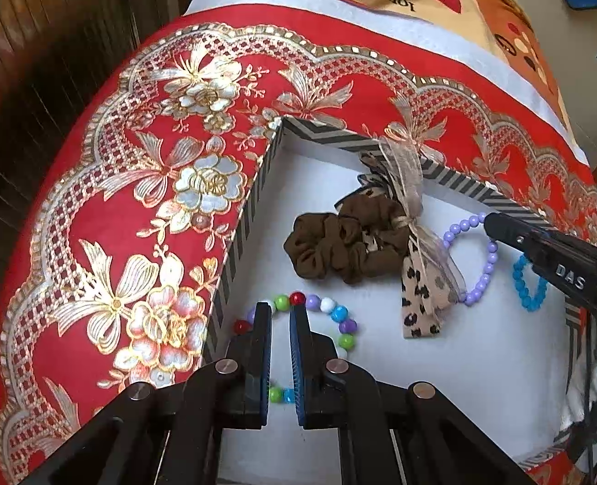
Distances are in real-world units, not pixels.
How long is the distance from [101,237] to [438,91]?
340mm

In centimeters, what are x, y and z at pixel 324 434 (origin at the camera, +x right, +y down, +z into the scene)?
(1.7, 11.3, 13.9)

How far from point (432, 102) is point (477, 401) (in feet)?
0.92

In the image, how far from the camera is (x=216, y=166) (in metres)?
0.20

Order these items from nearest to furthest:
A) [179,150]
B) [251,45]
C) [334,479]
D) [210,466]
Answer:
[210,466], [334,479], [179,150], [251,45]

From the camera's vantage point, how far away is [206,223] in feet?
0.59

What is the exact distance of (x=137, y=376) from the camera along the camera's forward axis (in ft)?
0.44

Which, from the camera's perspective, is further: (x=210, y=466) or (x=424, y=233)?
(x=424, y=233)

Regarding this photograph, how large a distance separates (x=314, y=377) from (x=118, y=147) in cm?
22.5

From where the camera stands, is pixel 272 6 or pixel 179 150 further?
pixel 272 6

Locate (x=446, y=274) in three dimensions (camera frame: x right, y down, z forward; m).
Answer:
(0.092, 0.019, 0.157)

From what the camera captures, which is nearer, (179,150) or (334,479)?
(334,479)

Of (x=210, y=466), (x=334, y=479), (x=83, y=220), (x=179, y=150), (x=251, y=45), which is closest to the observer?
(x=210, y=466)

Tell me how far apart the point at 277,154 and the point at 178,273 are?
102 mm

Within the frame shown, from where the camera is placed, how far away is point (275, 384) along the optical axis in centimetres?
14.6

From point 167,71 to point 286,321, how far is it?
0.26 meters

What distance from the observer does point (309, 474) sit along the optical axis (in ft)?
0.42

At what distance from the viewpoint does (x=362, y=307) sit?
6.83 inches

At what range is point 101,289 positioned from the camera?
5.87 inches

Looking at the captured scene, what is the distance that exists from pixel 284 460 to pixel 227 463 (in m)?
0.03

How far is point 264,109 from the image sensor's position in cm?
22.8

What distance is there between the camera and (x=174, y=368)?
141mm

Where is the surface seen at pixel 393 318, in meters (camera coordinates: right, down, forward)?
(0.063, 0.050, 0.175)
